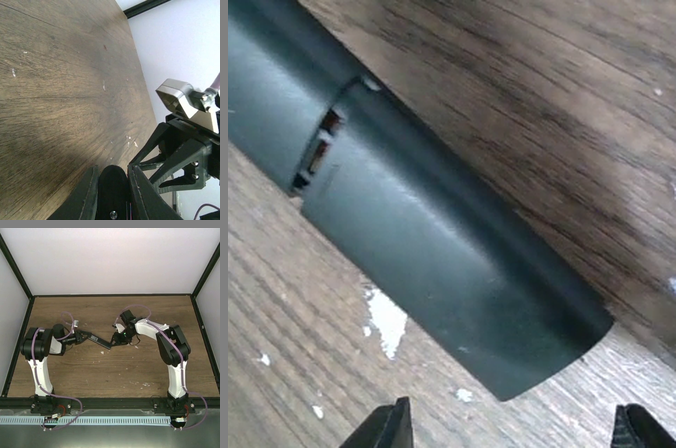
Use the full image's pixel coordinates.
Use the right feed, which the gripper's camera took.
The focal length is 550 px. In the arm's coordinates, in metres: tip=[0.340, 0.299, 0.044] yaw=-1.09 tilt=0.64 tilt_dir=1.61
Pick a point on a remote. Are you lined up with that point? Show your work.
Remote: at (417, 241)
Spot straight below the gripper: (606, 382)
Offset right in the picture ≈ -0.027 m
Offset up in the picture ≈ 0.032 m
Picture right, in the arm's axes = (cos(yaw), sin(yaw)) = (cos(-1.09), sin(-1.09)) = (0.462, -0.887)
Picture up, in the arm's axes = (-sin(yaw), cos(yaw)) = (0.887, 0.462)
Move = offset right · picture right + offset up · picture up = -0.027 · (0.462, -0.887) + 0.032 · (0.887, 0.462) = (0.016, 0.039) m
Goal = tip + move = (0.340, 0.299) + (0.016, 0.039) = (0.356, 0.338) m
Length of the move = √(0.016² + 0.039²) = 0.042 m
Lined up (within 0.02 m)? 0.042 ≥ 0.02, so no
